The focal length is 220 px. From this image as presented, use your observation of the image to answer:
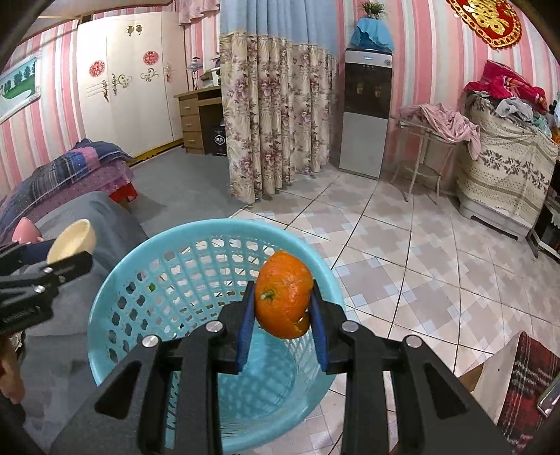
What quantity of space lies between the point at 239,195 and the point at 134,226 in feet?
2.309

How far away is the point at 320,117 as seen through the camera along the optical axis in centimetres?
128.5

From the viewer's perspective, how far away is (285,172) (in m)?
1.297

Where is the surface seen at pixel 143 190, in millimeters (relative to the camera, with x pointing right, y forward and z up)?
(-1169, 1552, 332)

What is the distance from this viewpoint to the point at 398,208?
1226 mm

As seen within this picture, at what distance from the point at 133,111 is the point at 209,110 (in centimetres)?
108.5

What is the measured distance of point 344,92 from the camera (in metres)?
1.328

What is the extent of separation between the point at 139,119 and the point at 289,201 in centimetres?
231.6

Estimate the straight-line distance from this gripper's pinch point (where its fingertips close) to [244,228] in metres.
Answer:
0.142

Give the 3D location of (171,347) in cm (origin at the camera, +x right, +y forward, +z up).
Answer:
(-4.3, 6.7, -4.6)

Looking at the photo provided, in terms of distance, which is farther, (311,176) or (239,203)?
(311,176)

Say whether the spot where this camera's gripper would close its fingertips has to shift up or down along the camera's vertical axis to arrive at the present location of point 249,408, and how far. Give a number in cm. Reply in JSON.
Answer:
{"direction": "down", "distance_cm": 24.9}

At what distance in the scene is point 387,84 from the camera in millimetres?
1131

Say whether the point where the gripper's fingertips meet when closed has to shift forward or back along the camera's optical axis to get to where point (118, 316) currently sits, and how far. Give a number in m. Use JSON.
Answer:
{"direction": "forward", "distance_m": 0.047}

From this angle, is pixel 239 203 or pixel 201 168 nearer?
pixel 239 203

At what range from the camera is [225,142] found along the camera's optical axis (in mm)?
1986

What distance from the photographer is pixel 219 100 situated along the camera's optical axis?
1.672 metres

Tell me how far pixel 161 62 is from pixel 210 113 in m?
1.280

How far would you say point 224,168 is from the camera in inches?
69.60

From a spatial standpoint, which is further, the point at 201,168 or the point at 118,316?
the point at 201,168

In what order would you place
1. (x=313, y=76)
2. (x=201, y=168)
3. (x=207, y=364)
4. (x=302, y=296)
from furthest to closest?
1. (x=201, y=168)
2. (x=313, y=76)
3. (x=302, y=296)
4. (x=207, y=364)

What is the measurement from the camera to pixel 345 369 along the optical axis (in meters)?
0.064

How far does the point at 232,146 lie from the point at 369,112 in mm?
1051

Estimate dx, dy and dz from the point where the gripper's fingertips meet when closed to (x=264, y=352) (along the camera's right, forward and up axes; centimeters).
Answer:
(-3.1, 21.0, -18.2)

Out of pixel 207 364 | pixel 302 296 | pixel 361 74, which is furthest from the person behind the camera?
pixel 361 74

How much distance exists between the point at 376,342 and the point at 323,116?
150.4cm

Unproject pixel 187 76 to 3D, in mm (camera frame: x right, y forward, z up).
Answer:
(-1332, 2284, 2191)
